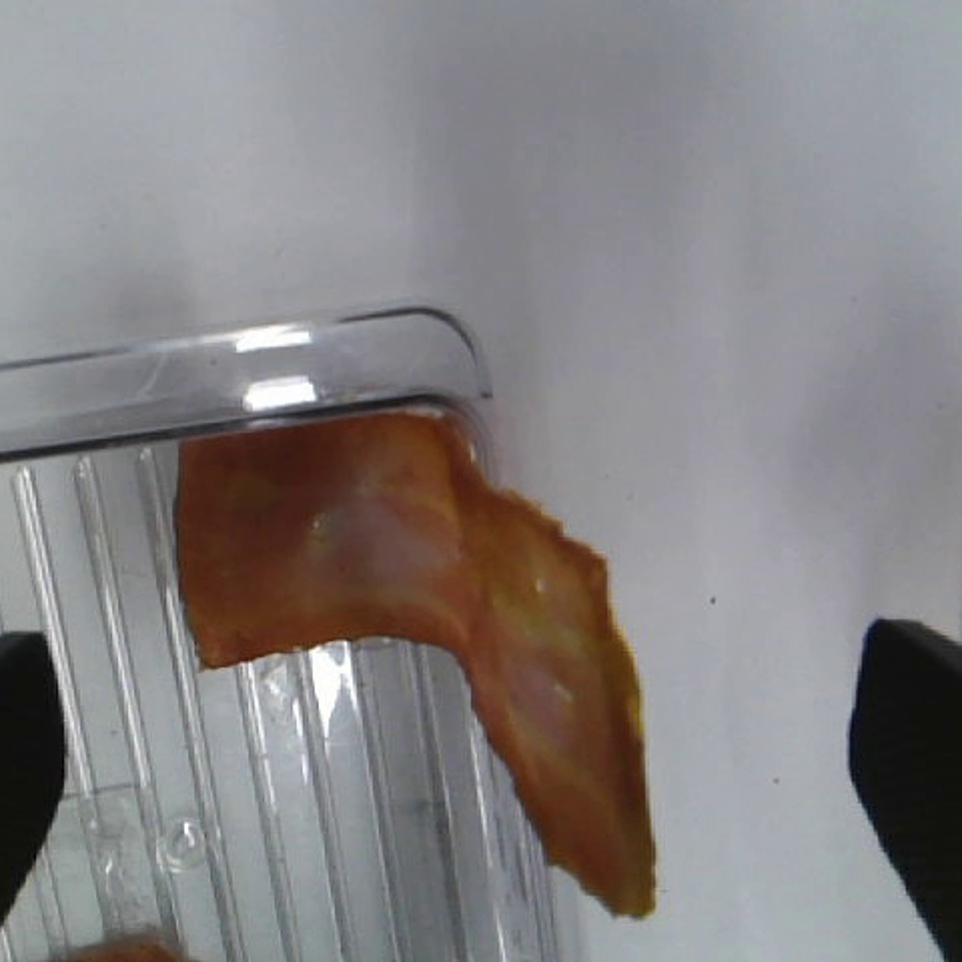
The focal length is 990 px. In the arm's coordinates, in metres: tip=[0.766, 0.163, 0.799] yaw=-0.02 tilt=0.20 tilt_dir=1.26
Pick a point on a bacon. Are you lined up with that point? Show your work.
Bacon: pixel (361, 526)
Spot straight below the gripper: (431, 550)
Error right in the image: about -0.013 m
Error up in the image: about 0.005 m
Image right, in the arm's axes = (cos(yaw), sin(yaw)) = (cos(-0.02), sin(-0.02)) = (1.000, -0.020)
Image up, in the arm's axes = (-sin(yaw), cos(yaw)) = (0.020, 1.000)
Move = error right * image right + error up * image up = -0.013 * (1.000, -0.020) + 0.005 * (0.020, 1.000) = (-0.013, 0.005) m
Target = tip + move = (0.766, 0.163) + (-0.013, 0.005) = (0.753, 0.168) m
Length of the move = sqrt((-0.013)^2 + 0.005^2) = 0.014 m
Lined up (within 0.02 m)? 0.014 < 0.02, so yes
